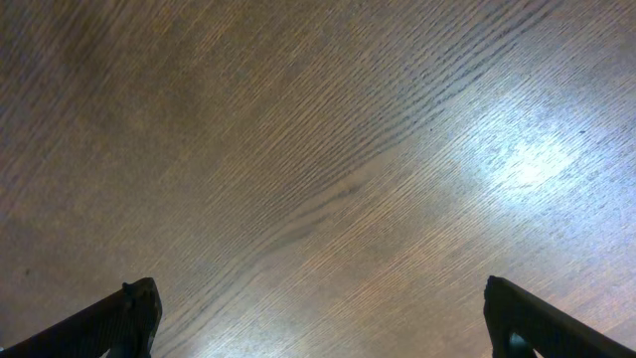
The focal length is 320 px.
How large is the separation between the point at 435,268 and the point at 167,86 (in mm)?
241

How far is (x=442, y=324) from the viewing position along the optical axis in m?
0.287

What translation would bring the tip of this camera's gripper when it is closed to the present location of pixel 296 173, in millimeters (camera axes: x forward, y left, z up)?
(134, 13, 38)

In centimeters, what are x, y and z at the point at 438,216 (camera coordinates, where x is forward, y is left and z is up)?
(24.4, -9.4, -2.9)

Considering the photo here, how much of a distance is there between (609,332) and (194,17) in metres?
0.428

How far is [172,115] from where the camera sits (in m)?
0.211

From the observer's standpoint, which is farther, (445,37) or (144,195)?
(144,195)

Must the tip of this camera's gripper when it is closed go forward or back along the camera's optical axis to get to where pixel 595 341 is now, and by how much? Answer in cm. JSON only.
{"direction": "back", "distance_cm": 3.2}

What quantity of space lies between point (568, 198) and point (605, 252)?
0.219 feet

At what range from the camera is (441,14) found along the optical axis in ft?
0.626

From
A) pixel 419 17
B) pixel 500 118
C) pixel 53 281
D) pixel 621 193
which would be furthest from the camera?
pixel 53 281

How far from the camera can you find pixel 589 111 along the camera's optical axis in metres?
0.215

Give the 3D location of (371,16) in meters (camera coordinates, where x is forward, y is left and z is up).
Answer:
(0.191, -0.033, 0.096)

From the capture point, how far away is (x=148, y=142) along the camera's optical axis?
0.716 feet

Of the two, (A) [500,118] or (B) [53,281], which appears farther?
(B) [53,281]

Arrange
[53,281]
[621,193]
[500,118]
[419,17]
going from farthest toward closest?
[53,281], [621,193], [500,118], [419,17]

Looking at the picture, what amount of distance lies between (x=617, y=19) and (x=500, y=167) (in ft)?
0.352

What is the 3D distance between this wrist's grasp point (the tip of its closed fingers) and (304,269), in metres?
0.171

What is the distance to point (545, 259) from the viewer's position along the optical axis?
261mm

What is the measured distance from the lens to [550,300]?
10.94 inches

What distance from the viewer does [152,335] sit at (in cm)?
9.5

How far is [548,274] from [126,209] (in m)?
0.341

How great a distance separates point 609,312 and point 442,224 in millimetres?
188

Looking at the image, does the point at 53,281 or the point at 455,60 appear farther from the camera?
the point at 53,281

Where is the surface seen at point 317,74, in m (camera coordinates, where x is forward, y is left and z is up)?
(0.203, -0.002, 0.065)

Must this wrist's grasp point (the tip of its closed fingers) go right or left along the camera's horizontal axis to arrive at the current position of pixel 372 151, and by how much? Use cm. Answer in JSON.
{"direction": "right", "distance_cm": 4.0}

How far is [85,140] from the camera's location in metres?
0.217
